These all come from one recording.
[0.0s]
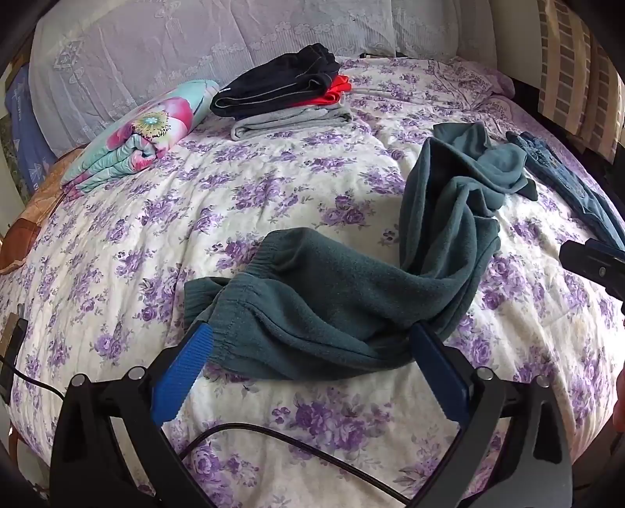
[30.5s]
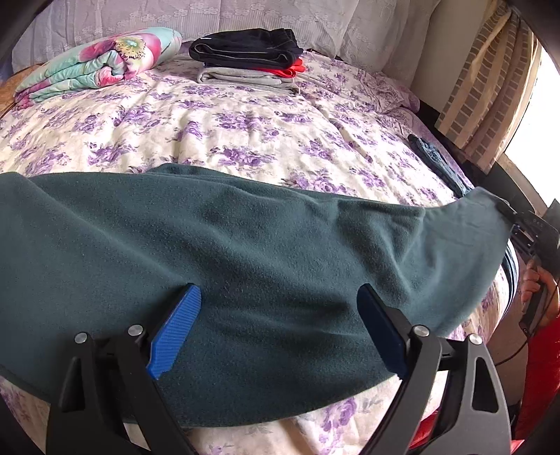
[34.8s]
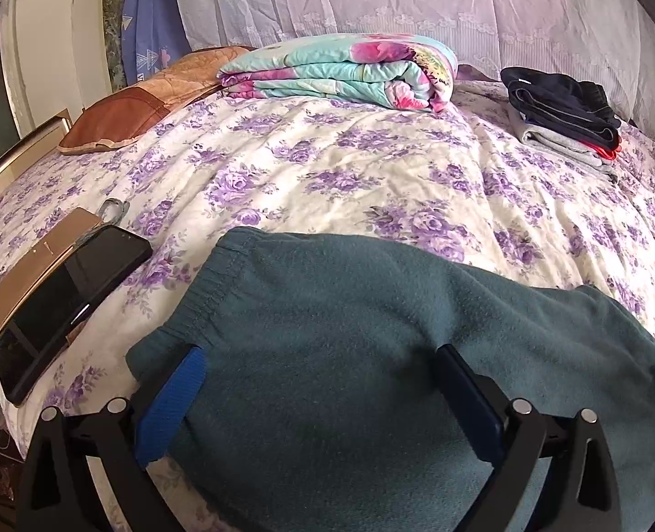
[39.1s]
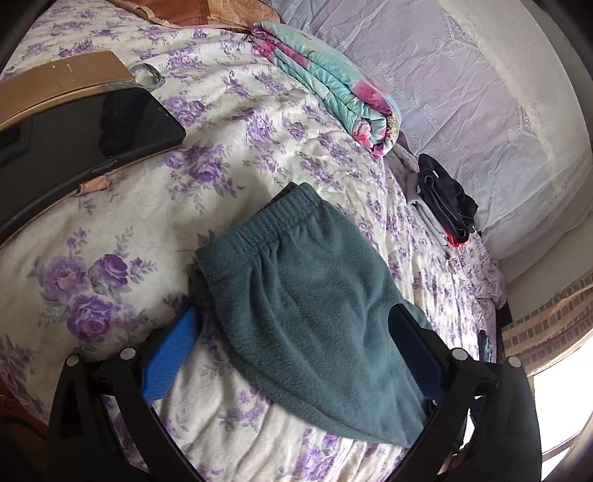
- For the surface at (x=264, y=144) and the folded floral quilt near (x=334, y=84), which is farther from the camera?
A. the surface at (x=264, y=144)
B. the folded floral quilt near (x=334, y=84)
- B. the folded floral quilt near (x=334, y=84)
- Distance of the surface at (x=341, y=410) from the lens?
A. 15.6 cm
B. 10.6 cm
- B. 10.6 cm
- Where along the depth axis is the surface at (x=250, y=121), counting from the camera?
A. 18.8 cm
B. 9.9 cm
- A. 18.8 cm
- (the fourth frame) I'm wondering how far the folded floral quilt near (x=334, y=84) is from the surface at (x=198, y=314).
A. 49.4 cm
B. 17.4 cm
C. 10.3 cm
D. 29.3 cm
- A. 49.4 cm
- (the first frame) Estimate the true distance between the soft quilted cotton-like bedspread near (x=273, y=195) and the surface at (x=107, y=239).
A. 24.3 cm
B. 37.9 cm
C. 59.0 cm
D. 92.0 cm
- A. 24.3 cm
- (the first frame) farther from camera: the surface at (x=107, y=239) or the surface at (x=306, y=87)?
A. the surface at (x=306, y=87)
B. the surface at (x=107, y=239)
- A. the surface at (x=306, y=87)
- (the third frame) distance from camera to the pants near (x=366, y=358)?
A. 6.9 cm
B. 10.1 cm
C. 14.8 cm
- B. 10.1 cm
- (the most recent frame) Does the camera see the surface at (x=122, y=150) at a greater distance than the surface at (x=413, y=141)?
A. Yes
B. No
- B. No
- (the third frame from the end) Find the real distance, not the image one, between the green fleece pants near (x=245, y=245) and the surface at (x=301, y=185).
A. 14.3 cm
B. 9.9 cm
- B. 9.9 cm
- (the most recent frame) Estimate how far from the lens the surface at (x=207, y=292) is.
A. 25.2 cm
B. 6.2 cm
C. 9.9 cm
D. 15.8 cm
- C. 9.9 cm
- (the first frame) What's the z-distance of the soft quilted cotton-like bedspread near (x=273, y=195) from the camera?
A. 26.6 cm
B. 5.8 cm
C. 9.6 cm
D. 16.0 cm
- A. 26.6 cm
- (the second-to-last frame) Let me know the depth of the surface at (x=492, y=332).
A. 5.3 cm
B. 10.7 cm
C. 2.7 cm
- B. 10.7 cm
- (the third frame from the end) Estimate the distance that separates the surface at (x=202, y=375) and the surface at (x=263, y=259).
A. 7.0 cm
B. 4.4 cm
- A. 7.0 cm
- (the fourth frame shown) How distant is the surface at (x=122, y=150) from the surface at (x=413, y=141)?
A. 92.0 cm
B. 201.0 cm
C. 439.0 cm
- A. 92.0 cm
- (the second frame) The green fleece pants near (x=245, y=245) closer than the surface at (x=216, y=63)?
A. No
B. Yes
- B. Yes
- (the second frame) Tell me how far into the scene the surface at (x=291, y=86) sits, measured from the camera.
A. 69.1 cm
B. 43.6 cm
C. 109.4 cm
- B. 43.6 cm
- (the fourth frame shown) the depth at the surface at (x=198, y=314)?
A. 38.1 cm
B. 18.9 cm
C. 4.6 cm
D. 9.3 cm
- D. 9.3 cm
